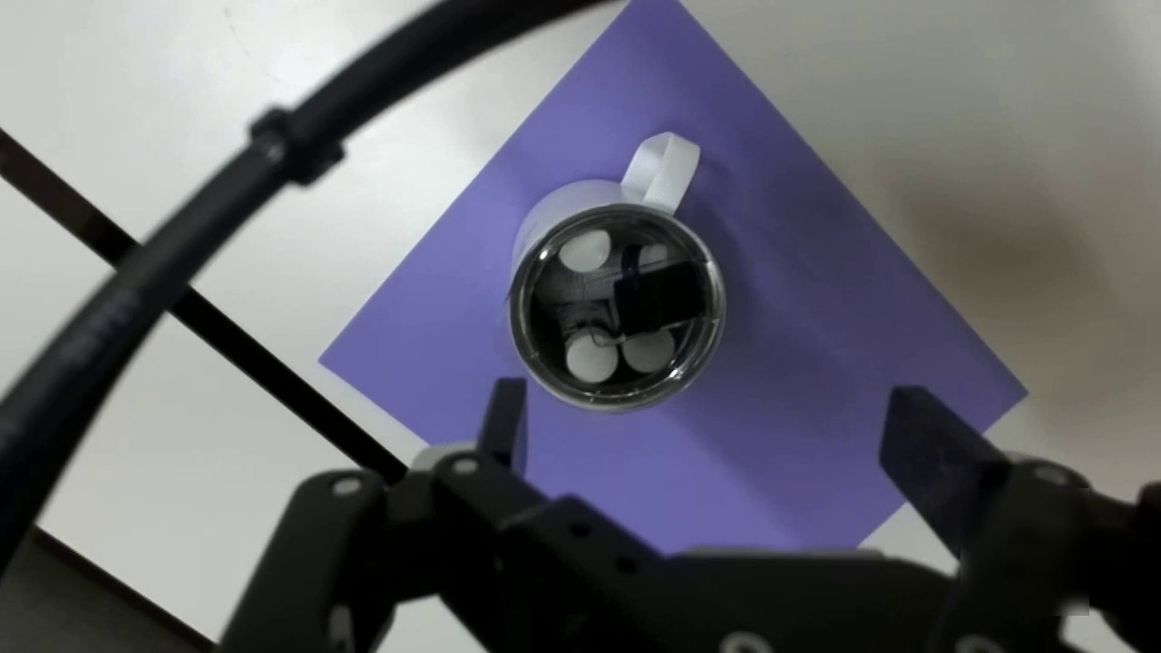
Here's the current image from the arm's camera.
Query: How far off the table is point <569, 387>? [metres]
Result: It's 0.098 metres up.
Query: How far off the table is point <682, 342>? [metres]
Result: It's 0.092 metres up.
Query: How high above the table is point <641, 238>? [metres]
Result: It's 0.096 metres up.
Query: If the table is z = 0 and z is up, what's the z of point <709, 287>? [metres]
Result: Its height is 0.100 metres.
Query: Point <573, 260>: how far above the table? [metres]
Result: Its height is 0.094 metres.
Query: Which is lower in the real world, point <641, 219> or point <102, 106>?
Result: It's point <102, 106>.
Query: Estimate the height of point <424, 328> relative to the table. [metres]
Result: It's 0.000 metres up.
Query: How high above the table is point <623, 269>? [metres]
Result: Its height is 0.093 metres.
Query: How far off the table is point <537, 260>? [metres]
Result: Its height is 0.097 metres.
